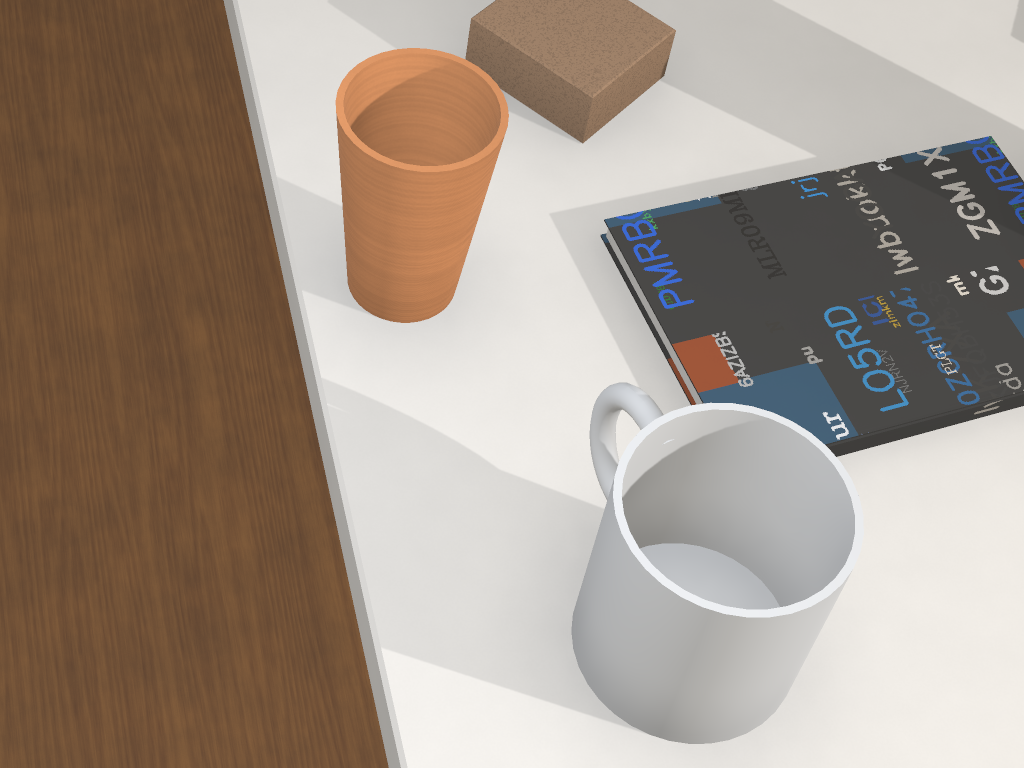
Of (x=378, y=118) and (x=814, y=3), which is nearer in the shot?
(x=378, y=118)

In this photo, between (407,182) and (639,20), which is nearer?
(407,182)

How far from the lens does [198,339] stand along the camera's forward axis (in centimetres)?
183.9

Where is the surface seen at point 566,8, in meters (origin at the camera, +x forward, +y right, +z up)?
(0.850, 0.025, 0.174)

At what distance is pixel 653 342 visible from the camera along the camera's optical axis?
77.6 centimetres

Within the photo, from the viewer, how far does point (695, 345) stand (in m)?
0.764

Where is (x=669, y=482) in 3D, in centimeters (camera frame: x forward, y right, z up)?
(67.4, 5.8, -3.6)

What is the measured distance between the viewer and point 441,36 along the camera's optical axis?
2.863 feet

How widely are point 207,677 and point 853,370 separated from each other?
3.222 ft

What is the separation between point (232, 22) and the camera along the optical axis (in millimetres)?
883

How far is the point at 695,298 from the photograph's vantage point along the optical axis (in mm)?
779

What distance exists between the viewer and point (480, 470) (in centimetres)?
72.6

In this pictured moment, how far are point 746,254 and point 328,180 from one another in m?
0.186

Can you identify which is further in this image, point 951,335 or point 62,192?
point 62,192

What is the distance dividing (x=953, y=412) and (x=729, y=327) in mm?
99

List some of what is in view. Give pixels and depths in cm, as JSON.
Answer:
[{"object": "box", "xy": [571, 57], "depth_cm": 83.0}, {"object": "cup", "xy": [408, 203], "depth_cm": 69.6}]

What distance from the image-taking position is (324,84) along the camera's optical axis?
84.4cm

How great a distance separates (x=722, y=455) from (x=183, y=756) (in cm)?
101.8
